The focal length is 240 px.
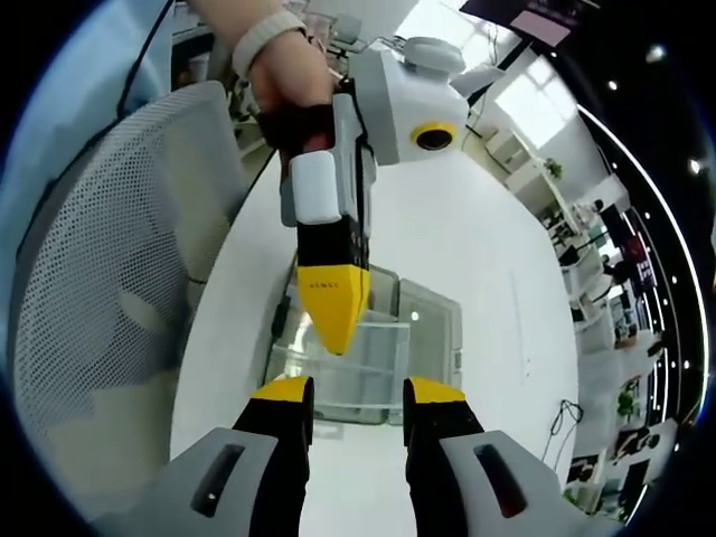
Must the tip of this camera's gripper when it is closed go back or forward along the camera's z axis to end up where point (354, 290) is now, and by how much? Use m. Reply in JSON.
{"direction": "back", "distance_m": 0.019}

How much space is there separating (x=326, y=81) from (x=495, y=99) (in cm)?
506.7

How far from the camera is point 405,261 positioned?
34.3 centimetres

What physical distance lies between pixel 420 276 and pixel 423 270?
0.63 inches

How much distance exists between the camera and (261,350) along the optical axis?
0.210m

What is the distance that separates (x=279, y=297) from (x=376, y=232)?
0.563ft

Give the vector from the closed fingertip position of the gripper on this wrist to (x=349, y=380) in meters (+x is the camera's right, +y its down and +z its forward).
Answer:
(-0.014, 0.053, 0.109)

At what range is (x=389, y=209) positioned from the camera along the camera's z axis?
0.376 m

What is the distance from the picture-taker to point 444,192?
490 millimetres

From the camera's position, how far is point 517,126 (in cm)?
327.6

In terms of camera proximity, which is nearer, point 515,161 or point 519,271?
point 519,271

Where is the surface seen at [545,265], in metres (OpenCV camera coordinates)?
(0.702, -0.029, 0.690)

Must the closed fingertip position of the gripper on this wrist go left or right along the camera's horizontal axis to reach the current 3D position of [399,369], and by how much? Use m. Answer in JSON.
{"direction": "right", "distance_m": 0.038}

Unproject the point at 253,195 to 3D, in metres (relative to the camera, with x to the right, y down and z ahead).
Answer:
(-0.137, -0.101, 0.274)

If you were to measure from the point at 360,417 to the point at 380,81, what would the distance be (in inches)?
9.70

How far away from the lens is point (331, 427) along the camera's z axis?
0.208 metres

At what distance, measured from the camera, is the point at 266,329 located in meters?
0.221

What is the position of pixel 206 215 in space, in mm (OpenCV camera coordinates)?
(-180, -69, 232)

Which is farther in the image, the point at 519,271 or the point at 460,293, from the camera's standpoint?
the point at 519,271

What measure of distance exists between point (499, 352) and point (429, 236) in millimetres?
255

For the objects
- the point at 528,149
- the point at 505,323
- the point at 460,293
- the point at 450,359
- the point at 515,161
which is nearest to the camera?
the point at 450,359

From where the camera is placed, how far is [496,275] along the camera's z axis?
45.7 centimetres

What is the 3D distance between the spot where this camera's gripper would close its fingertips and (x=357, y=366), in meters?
0.121

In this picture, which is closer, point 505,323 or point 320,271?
point 320,271

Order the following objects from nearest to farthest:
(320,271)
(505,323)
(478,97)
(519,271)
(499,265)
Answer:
(320,271)
(505,323)
(499,265)
(519,271)
(478,97)

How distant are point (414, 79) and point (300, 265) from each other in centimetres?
11.4

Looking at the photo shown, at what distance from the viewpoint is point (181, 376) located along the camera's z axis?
161mm
